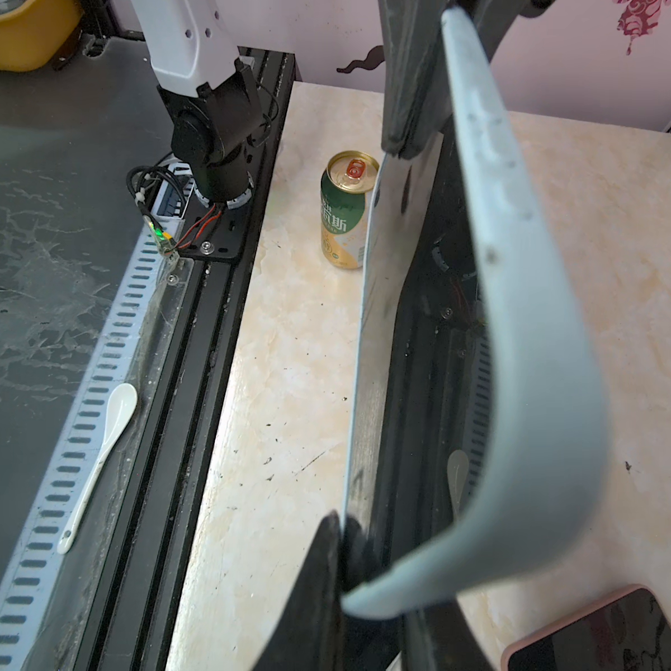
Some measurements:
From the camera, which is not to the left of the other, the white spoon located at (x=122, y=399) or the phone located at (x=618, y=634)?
The phone
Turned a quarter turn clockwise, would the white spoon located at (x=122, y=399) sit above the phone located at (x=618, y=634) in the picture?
Yes
